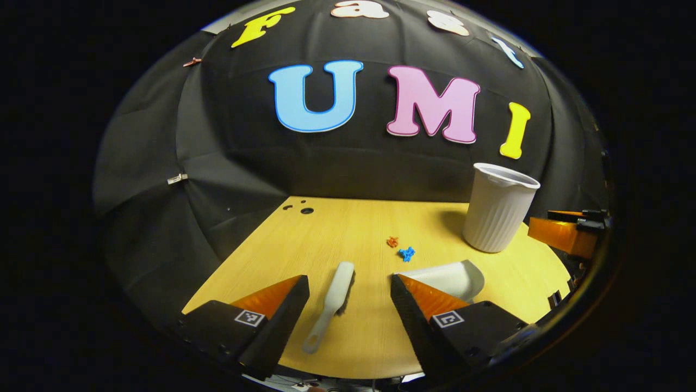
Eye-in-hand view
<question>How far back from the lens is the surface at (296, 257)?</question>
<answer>about 411 mm</answer>
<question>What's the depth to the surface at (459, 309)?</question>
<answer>about 67 mm</answer>
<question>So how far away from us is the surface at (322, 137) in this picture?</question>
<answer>about 577 mm</answer>
